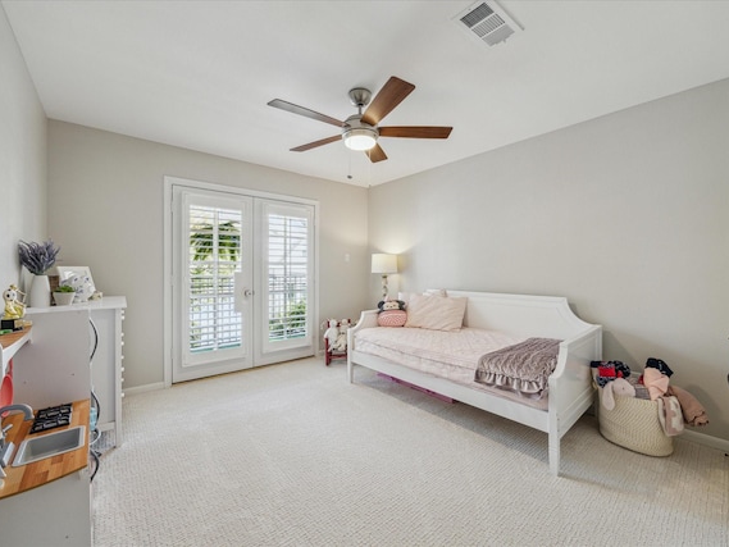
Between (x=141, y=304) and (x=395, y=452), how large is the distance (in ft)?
9.34

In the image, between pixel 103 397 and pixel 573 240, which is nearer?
pixel 103 397

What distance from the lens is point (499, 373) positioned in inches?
85.3

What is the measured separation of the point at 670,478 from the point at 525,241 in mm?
2037

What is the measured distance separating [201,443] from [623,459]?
2.86 meters

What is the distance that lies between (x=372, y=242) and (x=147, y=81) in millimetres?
3287

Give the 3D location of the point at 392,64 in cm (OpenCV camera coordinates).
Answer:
(18, -132, 204)

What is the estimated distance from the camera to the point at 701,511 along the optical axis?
1.61 m

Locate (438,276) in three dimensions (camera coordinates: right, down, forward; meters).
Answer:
(0.94, 0.03, 4.05)

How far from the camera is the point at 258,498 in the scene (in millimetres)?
1763

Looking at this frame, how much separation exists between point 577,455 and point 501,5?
2.71 meters

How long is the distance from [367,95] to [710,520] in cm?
310

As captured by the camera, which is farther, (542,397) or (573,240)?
(573,240)

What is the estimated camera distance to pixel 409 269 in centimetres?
443

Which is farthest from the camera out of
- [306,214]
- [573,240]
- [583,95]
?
[306,214]

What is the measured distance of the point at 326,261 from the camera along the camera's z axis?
4647mm

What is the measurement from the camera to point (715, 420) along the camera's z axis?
2164 millimetres

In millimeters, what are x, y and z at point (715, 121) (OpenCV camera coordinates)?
(2410, -1045, 2164)

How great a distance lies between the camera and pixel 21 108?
6.70 feet

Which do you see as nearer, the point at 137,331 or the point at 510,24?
the point at 510,24

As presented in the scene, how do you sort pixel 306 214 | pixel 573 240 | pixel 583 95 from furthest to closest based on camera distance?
pixel 306 214
pixel 573 240
pixel 583 95

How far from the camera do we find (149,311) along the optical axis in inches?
132

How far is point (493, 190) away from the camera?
11.3ft
